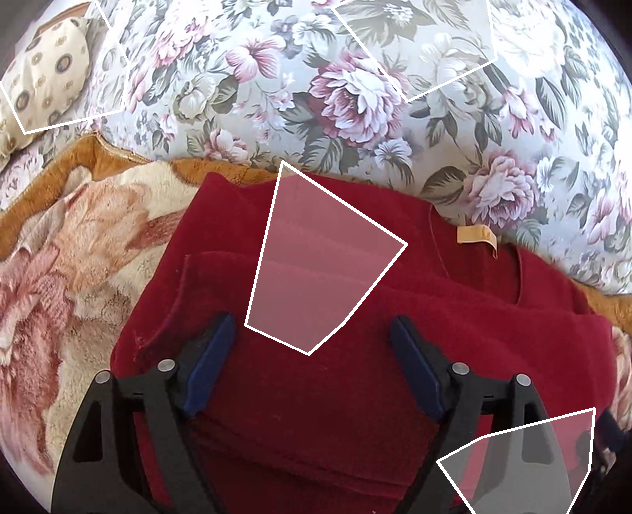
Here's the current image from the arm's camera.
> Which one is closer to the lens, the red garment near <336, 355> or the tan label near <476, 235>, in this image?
Of the tan label near <476, 235> and the red garment near <336, 355>, the one nearer the lens is the red garment.
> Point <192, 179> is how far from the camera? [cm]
Point <192, 179> has a depth from the camera of 20.9 centimeters.
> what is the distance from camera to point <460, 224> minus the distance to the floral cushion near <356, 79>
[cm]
Relative to the floral cushion near <356, 79>, point <460, 224> is further back by 3.7 centimeters.
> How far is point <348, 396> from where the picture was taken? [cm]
The z-distance from the camera to point <348, 396> is 8.9 centimeters.
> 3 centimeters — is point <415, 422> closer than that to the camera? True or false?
False
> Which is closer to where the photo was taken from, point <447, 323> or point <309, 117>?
In the comparison between point <447, 323> and point <309, 117>, the closer to the camera is point <447, 323>.
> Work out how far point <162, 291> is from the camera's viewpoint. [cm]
The estimated depth of point <162, 291> from the camera is 11.0 centimeters.
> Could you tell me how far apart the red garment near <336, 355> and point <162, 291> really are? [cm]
In the real scene, the red garment near <336, 355> and point <162, 291> are separated by 9.3 centimeters, point to point.
